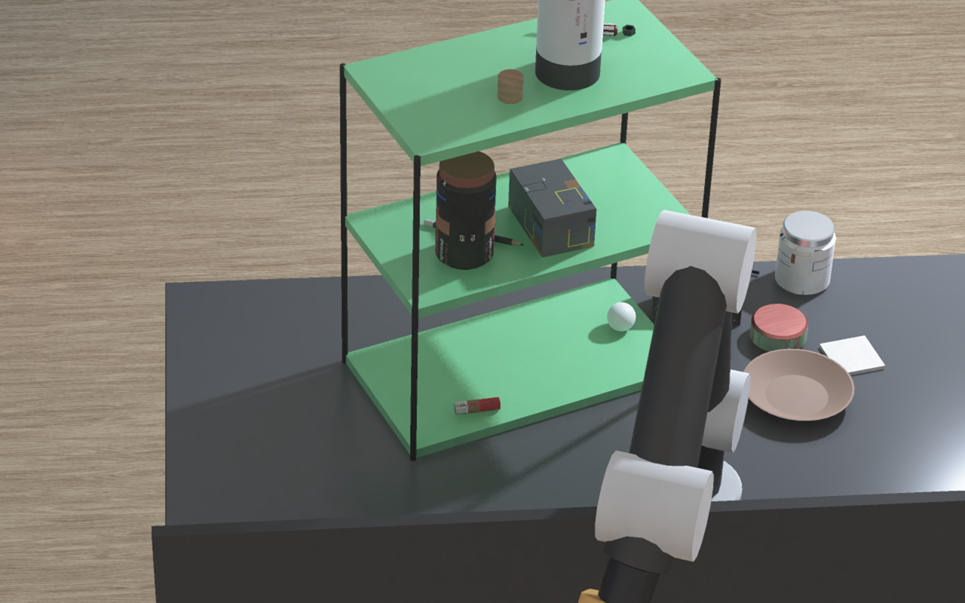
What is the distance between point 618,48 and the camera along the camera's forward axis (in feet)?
11.98

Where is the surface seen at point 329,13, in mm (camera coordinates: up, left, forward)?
(637, 339, 5885)

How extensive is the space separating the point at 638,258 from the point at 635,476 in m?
2.11

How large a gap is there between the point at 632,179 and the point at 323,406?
1.810ft

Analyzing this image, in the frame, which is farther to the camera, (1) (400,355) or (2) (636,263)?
(2) (636,263)

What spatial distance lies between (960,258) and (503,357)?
0.77 meters

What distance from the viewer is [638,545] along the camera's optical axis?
3.12 meters

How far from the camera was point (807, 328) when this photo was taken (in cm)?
396.0

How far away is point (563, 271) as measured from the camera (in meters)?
3.67

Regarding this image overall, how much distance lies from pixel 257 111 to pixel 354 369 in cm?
177.9

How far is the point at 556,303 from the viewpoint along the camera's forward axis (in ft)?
13.18

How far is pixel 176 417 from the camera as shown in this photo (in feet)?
12.50

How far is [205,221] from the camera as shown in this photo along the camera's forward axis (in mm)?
5265

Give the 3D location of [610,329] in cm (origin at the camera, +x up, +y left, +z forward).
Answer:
(-4.1, -19.0, 397.1)

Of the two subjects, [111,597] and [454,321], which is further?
[111,597]

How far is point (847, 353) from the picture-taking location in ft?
12.97

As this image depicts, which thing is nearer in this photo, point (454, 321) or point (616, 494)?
point (616, 494)
